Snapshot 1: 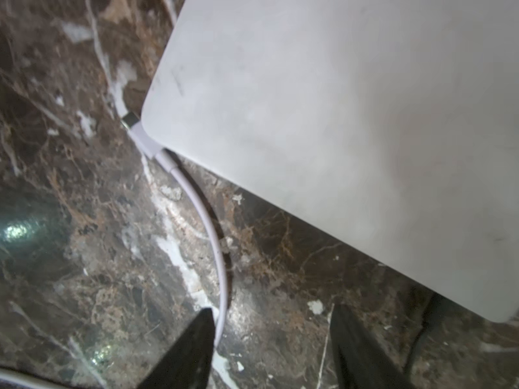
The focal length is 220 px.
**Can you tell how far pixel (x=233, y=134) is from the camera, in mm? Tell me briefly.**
In camera coordinates, pixel (x=233, y=134) has a depth of 103 millimeters.

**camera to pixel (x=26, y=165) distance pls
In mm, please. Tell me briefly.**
The range from the camera to pixel (x=26, y=165) is 125 millimeters.

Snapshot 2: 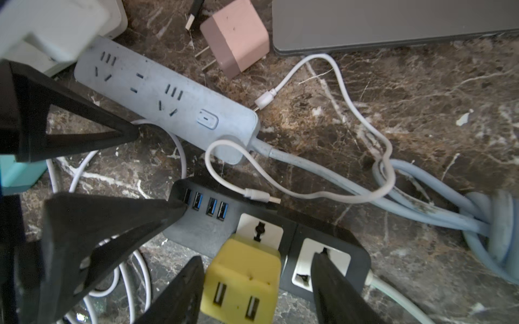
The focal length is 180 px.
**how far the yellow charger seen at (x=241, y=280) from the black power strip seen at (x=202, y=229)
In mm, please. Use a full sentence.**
The black power strip seen at (x=202, y=229) lies at a distance from the yellow charger seen at (x=241, y=280) of about 62 millimeters.

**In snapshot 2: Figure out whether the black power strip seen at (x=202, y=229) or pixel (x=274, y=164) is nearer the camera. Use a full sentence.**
Of pixel (x=274, y=164) and the black power strip seen at (x=202, y=229), the shallower in depth is the black power strip seen at (x=202, y=229).

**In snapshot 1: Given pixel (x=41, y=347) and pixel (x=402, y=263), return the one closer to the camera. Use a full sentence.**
Looking at pixel (x=41, y=347) and pixel (x=402, y=263), the camera sits closer to pixel (x=402, y=263).

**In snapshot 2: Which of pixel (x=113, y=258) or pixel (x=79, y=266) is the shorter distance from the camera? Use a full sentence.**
Pixel (x=113, y=258) and pixel (x=79, y=266) differ in depth, and the closer of them is pixel (x=79, y=266).

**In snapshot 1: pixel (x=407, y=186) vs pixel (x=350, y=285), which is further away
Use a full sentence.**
Of pixel (x=407, y=186) and pixel (x=350, y=285), the more remote from the camera is pixel (x=350, y=285).

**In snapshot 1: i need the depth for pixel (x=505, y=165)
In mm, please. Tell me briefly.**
Pixel (x=505, y=165) is at a depth of 96 millimeters.

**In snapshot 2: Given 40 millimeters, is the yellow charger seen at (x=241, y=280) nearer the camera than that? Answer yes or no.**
no

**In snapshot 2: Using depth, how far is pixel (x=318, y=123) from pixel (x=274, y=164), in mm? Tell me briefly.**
distance from pixel (x=318, y=123) to pixel (x=274, y=164) is roughly 51 millimeters

